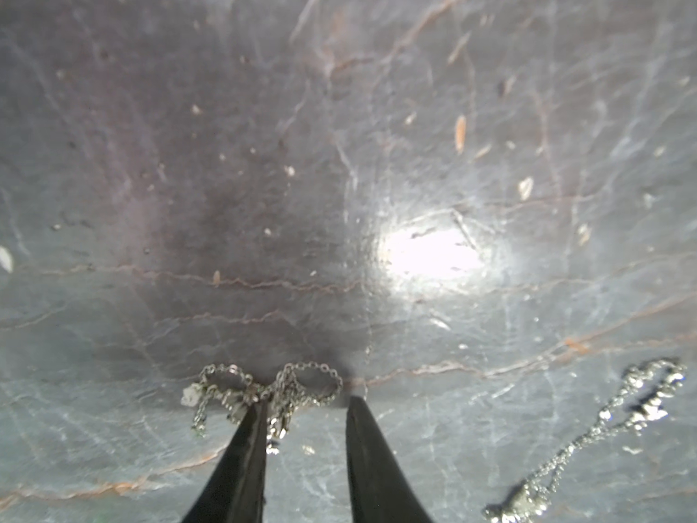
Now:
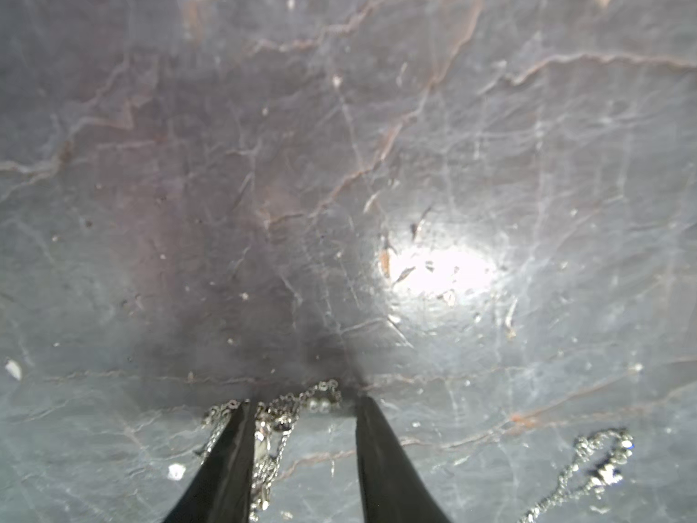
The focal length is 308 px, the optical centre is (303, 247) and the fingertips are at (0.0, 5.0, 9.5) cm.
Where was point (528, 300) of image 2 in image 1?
[611, 195]
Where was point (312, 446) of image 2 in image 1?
[345, 370]
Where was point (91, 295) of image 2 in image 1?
[102, 159]
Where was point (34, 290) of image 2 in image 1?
[31, 148]
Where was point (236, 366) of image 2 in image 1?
[271, 265]
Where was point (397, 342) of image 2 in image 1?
[458, 242]
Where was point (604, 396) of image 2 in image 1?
[666, 319]
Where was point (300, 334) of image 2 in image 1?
[350, 226]
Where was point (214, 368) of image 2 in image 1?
[245, 267]
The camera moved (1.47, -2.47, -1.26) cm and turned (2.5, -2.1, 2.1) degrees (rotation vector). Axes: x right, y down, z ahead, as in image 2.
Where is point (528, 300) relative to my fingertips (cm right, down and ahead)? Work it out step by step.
Same point in image 1: (611, 195)
Lens distortion: small
With the camera's turn undone = (611, 195) rotated by (-2.5, 2.1, -2.1) degrees = (630, 195)
Shift in y = 195 − 300 = -105 px
Pixels from centre = 195 − 247 = -52 px
Depth = (focal length × move down − pixels from centre × move ahead) ÷ shift = (308 × (-2.47) − (-52) × (-1.26)) ÷ (-105) = (-760.76 − 65.52) ÷ (-105) = -826.28 ÷ (-105) = 7.9 cm
Right of the camera = (x − centre x) × depth ÷ focal length = (528 − 303) × 7.9 ÷ 308 = 5.8 cm
Down from the camera = (y − centre y) × depth ÷ focal length = (300 − 247) × 7.9 ÷ 308 = 1.4 cm
Offset = (right, down, depth) − fingertips = (5.8, 1.4, 7.9) − (0.0, 5.0, 9.5) = (5.8, -3.6, -1.6) cm
Between the fingers? no
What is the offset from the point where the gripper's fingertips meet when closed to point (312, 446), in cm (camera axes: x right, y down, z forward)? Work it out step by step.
Same point in image 1: (345, 370)
Lens distortion: small
With the camera's turn undone = (345, 370) rotated by (-2.5, 2.1, -2.1) degrees = (362, 385)
Shift in y = 385 − 446 = -61 px
Pixels from centre = 385 − 247 = 138 px
Depth = (focal length × move down − pixels from centre × move ahead) ÷ shift = (308 × (-2.47) − 138 × (-1.26)) ÷ (-61) = (-760.76 − (-173.88)) ÷ (-61) = -586.88 ÷ (-61) = 9.6 cm
Right of the camera ≈ 0.3 cm
Down from the camera ≈ 5.8 cm
Offset = (right, down, depth) − fingertips = (0.3, 5.8, 9.6) − (0.0, 5.0, 9.5) = (0.3, 0.8, 0.1) cm
Between the fingers? yes
